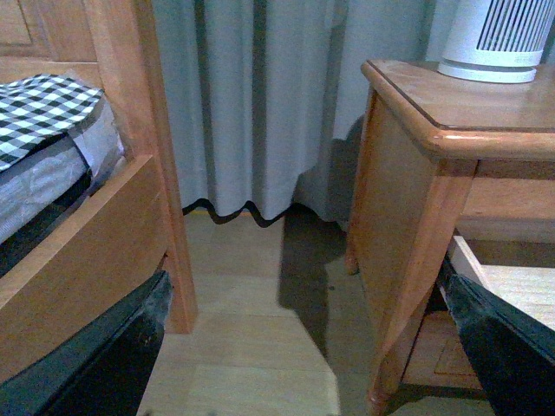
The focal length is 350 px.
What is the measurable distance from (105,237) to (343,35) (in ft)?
2.100

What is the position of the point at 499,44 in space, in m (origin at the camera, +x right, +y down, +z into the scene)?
(0.306, -0.232, 0.471)

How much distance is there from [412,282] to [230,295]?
48.0 centimetres

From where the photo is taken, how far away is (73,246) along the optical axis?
31.2 cm

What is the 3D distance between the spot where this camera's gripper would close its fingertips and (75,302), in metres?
0.298

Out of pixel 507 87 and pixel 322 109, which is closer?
pixel 507 87

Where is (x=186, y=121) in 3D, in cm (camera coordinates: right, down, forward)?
(-23.1, -23.2, 87.7)

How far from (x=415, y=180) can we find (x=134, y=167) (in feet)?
1.132

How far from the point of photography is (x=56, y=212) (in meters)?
0.338

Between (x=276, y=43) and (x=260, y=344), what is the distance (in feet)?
2.057

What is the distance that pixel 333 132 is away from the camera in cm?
84.5

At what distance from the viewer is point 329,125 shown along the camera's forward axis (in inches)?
33.78

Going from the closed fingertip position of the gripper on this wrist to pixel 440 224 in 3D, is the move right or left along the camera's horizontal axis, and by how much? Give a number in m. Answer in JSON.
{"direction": "right", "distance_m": 0.161}

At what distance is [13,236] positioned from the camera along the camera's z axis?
30.8 cm

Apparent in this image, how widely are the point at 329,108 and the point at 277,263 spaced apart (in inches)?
16.00

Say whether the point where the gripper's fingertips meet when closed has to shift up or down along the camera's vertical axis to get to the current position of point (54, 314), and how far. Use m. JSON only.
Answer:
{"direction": "down", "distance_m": 0.064}

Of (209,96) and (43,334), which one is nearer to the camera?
(43,334)

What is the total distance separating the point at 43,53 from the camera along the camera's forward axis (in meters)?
0.427

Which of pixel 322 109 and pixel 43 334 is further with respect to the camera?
pixel 322 109

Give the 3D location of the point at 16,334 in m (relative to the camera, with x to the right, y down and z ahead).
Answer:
(-0.193, 0.089, 0.253)

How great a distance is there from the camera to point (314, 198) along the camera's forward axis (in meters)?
0.999

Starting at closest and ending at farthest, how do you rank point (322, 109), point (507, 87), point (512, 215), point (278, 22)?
point (512, 215) → point (507, 87) → point (278, 22) → point (322, 109)

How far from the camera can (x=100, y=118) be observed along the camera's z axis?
0.397 metres

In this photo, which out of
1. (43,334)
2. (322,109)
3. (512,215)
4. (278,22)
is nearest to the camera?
(43,334)

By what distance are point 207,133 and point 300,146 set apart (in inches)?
9.84

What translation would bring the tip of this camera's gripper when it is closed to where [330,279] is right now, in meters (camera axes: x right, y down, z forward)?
(0.121, 0.140, 0.736)

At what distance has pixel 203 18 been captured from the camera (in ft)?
2.495
